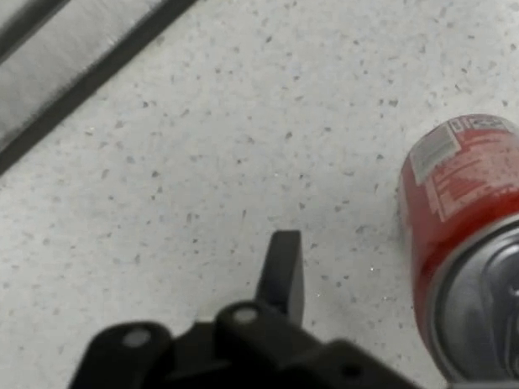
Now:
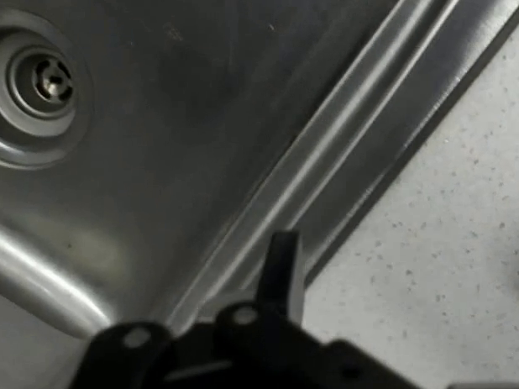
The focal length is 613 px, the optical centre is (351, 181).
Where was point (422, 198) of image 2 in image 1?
[191, 74]
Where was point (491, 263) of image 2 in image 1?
[268, 184]
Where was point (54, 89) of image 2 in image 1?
out of view
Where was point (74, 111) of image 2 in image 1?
out of view
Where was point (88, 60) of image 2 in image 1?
out of view
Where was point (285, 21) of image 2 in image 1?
out of view
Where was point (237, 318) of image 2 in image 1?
on the gripper
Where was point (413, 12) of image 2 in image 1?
out of view
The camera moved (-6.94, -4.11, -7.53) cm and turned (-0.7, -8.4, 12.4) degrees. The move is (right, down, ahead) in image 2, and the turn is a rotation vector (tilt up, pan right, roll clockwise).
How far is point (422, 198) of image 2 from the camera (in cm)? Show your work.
In image 1: (191, 74)
Lens distortion: small
Without the rotation = (191, 74) rotated by (0.7, 8.4, -12.4) degrees = (264, 96)
Parallax in x = 264 - 422 = -158 px
Pixels from centre = 264 - 351 = -87 px
Depth = (focal length · move right - pixels from centre · move ahead) / parallax = (613 · (-6.94) - (-87) · (-7.53)) / (-158) = (-4254.22 - 655.11) / (-158) = -4909.33 / (-158) = 31.1 cm
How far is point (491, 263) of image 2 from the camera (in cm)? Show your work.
In image 1: (268, 184)
Lens distortion: small
Without the rotation = (268, 184) rotated by (0.7, 8.4, -12.4) degrees = (359, 185)
Parallax in x = 359 - 491 = -132 px
Pixels from centre = 359 - 351 = 8 px
Depth = (focal length · move right - pixels from centre · move ahead) / parallax = (613 · (-6.94) - 8 · (-7.53)) / (-132) = (-4254.22 - (-60.24)) / (-132) = -4193.98 / (-132) = 31.8 cm
